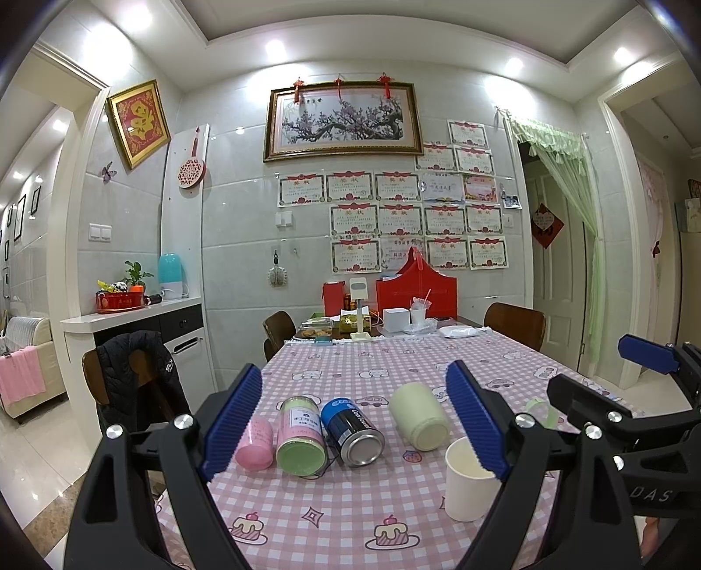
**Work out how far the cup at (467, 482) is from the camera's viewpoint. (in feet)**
Measured from the camera, the cup at (467, 482) is 0.6 feet away.

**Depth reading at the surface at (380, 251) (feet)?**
The depth at the surface at (380, 251) is 5.0 feet.

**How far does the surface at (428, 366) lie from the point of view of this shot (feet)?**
In camera coordinates, the surface at (428, 366) has a depth of 2.3 feet.

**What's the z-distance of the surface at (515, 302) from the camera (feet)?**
The distance between the lens and the surface at (515, 302) is 5.1 feet.

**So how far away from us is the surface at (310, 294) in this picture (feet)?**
The photo places the surface at (310, 294) at a depth of 5.0 feet.

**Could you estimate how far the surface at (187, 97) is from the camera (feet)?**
The depth at the surface at (187, 97) is 4.6 feet.

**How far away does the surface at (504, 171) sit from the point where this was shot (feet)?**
Relative to the camera, the surface at (504, 171) sits at a depth of 4.8 feet.

